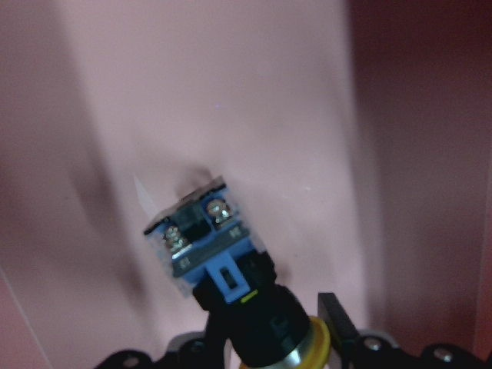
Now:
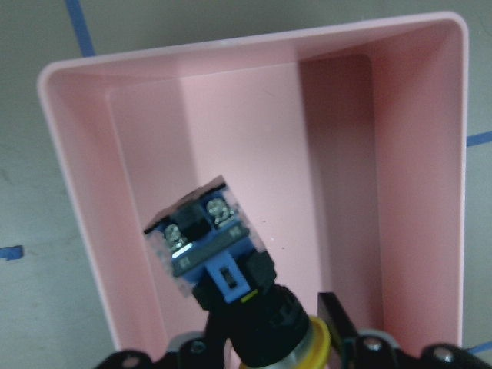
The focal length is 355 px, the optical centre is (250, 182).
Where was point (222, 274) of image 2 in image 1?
moved
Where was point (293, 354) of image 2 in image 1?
moved
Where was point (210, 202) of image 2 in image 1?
moved
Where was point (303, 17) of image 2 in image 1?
out of view
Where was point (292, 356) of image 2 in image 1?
moved
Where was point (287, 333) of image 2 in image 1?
moved
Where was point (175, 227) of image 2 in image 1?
moved
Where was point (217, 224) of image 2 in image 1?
moved
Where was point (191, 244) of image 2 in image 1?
moved
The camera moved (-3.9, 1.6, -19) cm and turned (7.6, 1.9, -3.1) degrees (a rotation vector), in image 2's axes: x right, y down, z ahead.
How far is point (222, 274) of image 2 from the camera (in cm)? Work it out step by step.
Same point in image 1: it moved, so can't triangulate
Estimated depth ≈ 12.1 cm
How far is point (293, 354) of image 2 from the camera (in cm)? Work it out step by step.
Same point in image 1: it moved, so can't triangulate
Estimated depth ≈ 11.9 cm
